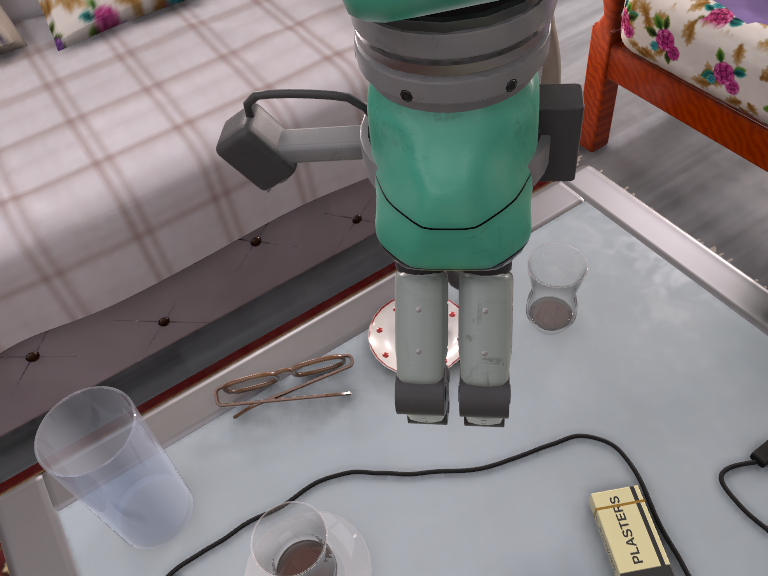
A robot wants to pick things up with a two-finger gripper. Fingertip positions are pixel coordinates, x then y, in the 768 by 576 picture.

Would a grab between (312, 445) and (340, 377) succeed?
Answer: No

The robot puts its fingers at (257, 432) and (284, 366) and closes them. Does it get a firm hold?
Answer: Yes

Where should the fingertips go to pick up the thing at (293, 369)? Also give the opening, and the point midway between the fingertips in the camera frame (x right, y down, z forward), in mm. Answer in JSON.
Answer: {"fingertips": [[288, 359], [294, 426]], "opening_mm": 78, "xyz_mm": [-90, 100, 684]}

